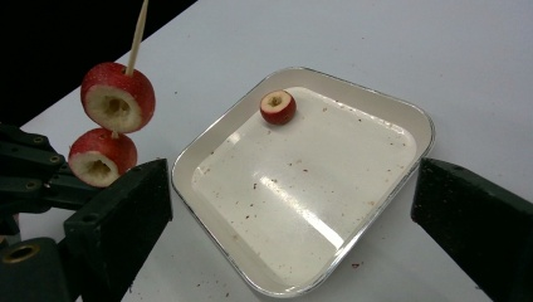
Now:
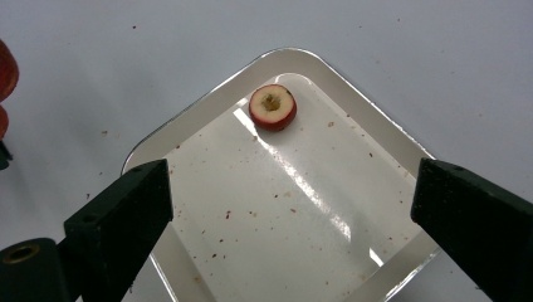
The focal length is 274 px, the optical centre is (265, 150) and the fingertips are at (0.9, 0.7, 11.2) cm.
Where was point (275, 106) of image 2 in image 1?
[278, 102]
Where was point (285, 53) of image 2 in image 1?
[283, 72]
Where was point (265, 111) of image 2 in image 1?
[272, 107]
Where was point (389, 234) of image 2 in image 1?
[387, 168]
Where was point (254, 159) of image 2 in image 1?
[270, 145]
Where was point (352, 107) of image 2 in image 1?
[337, 93]
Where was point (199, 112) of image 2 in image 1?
[224, 124]
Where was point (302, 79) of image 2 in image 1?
[299, 89]
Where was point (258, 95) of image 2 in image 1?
[265, 99]
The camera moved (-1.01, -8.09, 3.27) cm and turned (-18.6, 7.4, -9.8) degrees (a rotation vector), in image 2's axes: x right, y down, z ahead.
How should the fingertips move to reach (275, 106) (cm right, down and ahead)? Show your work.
In image 1: (278, 102)
Lens distortion: small
Corrected for the turn = (278, 102) rotated by (18.6, -7.4, 9.8) degrees = (259, 2)
Parallax in y = 2 - 106 = -104 px
Pixels from centre = 2 - 150 = -148 px
Depth = (focal length * move down - pixels from centre * move ahead) / parallax = (274 * (-8.09) - (-148) * 3.27) / (-104) = (-2216.66 - (-483.96)) / (-104) = -1732.7 / (-104) = 16.7 cm
Right of the camera = (x - centre x) * depth / focal length = (275 - 265) * 16.7 / 274 = 0.6 cm
Down from the camera = (y - centre y) * depth / focal length = (106 - 150) * 16.7 / 274 = -2.7 cm
Offset = (right, down, depth) - fingertips = (0.6, -2.7, 16.7) - (0.9, 0.7, 11.2) = (-0.3, -3.4, 5.5) cm
Between the fingers? no
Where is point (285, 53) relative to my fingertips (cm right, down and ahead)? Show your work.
In image 1: (283, 72)
Lens distortion: small
Corrected for the turn = (283, 72) rotated by (18.6, -7.4, 9.8) degrees = (271, -35)
Parallax in y = -35 - 53 = -88 px
Pixels from centre = -35 - 150 = -185 px
Depth = (focal length * move down - pixels from centre * move ahead) / parallax = (274 * (-8.09) - (-185) * 3.27) / (-88) = (-2216.66 - (-604.95)) / (-88) = -1611.71 / (-88) = 18.3 cm
Right of the camera = (x - centre x) * depth / focal length = (285 - 265) * 18.3 / 274 = 1.3 cm
Down from the camera = (y - centre y) * depth / focal length = (53 - 150) * 18.3 / 274 = -6.5 cm
Offset = (right, down, depth) - fingertips = (1.3, -6.5, 18.3) - (0.9, 0.7, 11.2) = (0.4, -7.2, 7.1) cm
Between the fingers? no
